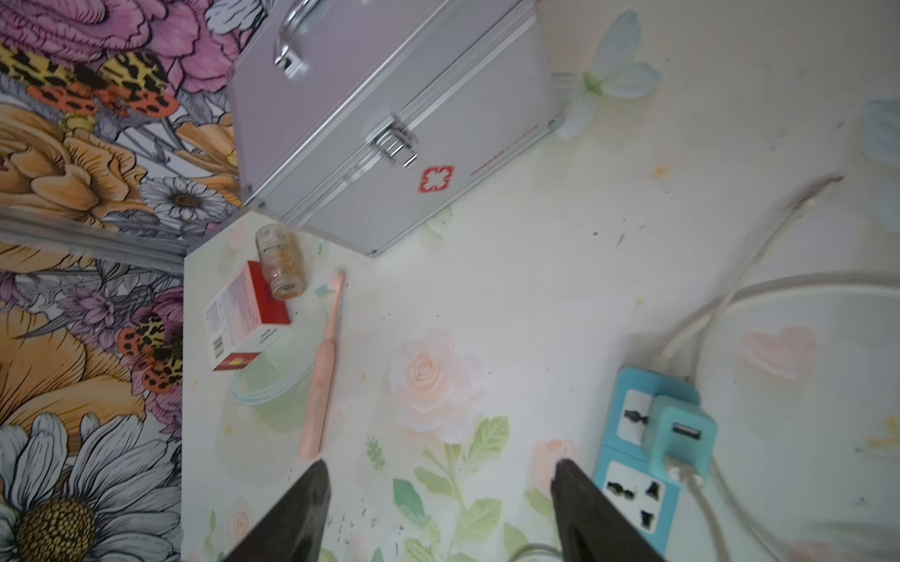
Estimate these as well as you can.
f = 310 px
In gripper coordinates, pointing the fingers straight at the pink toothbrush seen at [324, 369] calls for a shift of 6 inches left and 7 inches down.
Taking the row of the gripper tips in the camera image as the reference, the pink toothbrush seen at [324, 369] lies above it.
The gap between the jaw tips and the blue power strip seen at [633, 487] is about 8 inches.
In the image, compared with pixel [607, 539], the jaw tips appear higher.
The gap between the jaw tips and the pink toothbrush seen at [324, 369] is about 13 inches.
